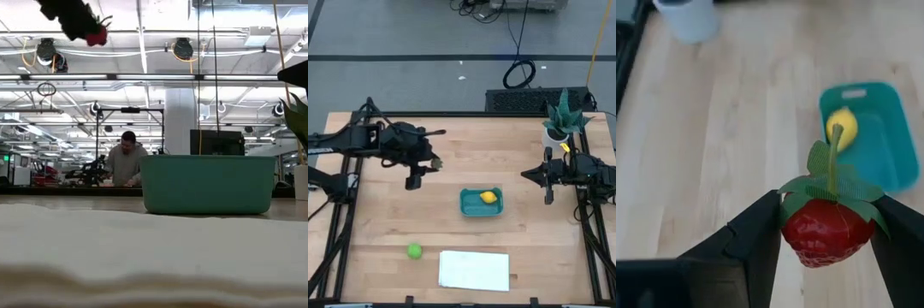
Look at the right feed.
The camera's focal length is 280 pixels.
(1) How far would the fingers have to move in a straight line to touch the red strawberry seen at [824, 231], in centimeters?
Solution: About 2.9 centimeters straight-line.
